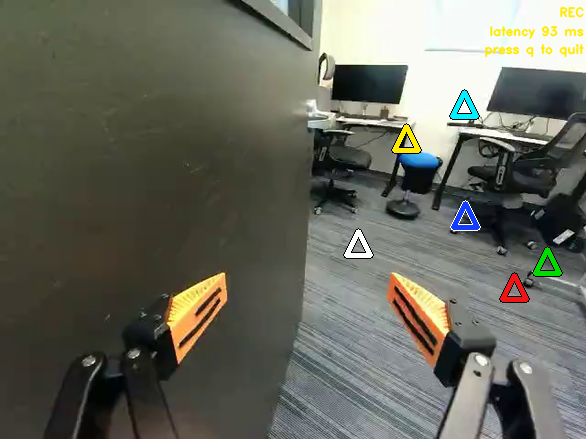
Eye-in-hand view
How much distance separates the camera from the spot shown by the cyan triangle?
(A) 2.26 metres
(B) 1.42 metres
A
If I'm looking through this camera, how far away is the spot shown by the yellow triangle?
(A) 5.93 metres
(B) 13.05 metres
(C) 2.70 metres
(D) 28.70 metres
C
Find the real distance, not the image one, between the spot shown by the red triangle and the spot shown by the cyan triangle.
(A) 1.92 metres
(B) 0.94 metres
A
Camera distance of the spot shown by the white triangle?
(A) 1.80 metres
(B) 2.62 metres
A
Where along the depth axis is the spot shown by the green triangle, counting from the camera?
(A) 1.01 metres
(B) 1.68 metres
B
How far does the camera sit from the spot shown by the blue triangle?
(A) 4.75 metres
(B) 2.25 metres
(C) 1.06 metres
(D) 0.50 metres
B
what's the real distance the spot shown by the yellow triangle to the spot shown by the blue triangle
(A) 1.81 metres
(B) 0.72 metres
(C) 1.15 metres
C
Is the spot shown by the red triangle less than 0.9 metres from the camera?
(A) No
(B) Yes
A
